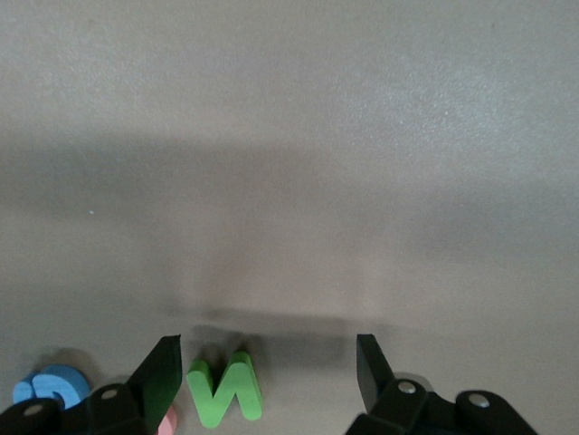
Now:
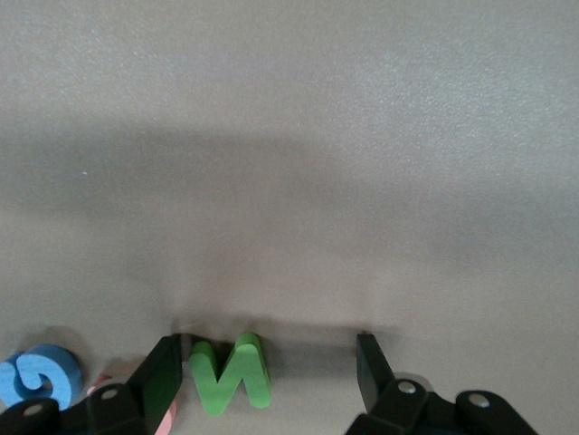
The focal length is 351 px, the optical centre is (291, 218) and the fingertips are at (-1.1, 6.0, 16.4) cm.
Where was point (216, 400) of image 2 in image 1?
[212, 413]
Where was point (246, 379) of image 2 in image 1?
[239, 394]
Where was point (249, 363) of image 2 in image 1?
[241, 379]
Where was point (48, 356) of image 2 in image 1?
[61, 376]
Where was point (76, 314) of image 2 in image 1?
[85, 334]
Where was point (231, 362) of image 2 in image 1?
[225, 378]
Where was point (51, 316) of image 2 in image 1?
[62, 337]
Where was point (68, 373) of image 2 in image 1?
[78, 391]
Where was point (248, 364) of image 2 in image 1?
[240, 380]
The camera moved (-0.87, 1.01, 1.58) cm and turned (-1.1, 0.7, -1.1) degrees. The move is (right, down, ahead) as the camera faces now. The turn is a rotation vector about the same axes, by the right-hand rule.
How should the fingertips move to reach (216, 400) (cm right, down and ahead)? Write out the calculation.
In image 1: (212, 413)
Lens distortion: small
Without the rotation = (212, 413) rotated by (1.1, -0.7, 1.1) degrees = (205, 403)
Parallax in x = 205 − 216 = -11 px
Pixels from centre = 205 − 291 = -86 px
Depth = (focal length × move right − pixels from centre × move ahead) ÷ parallax = (351 × (-0.87) − (-86) × 1.58) ÷ (-11) = (-305.37 − (-135.88)) ÷ (-11) = -169.49 ÷ (-11) = 15.4 cm
Right of the camera = (x − centre x) × depth ÷ focal length = (216 − 291) × 15.4 ÷ 351 = -3.3 cm
Down from the camera = (y − centre y) × depth ÷ focal length = (400 − 218) × 15.4 ÷ 351 = 8.0 cm
From the fingertips = (right, down, depth) − fingertips = (-3.3, 8.0, 15.4) − (-1.1, 6.0, 16.4) = (-2.2, 2.0, -1.0) cm
Between the fingers? no
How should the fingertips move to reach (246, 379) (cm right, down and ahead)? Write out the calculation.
In image 1: (239, 394)
Lens distortion: small
Without the rotation = (239, 394) rotated by (1.1, -0.7, 1.1) degrees = (232, 385)
Parallax in x = 232 − 246 = -14 px
Pixels from centre = 232 − 291 = -59 px
Depth = (focal length × move right − pixels from centre × move ahead) ÷ parallax = (351 × (-0.87) − (-59) × 1.58) ÷ (-14) = (-305.37 − (-93.22)) ÷ (-14) = -212.15 ÷ (-14) = 15.2 cm
Right of the camera = (x − centre x) × depth ÷ focal length = (246 − 291) × 15.2 ÷ 351 = -1.9 cm
Down from the camera = (y − centre y) × depth ÷ focal length = (379 − 218) × 15.2 ÷ 351 = 7.0 cm
From the fingertips = (right, down, depth) − fingertips = (-1.9, 7.0, 15.2) − (-1.1, 6.0, 16.4) = (-0.8, 1.0, -1.2) cm
Between the fingers? yes
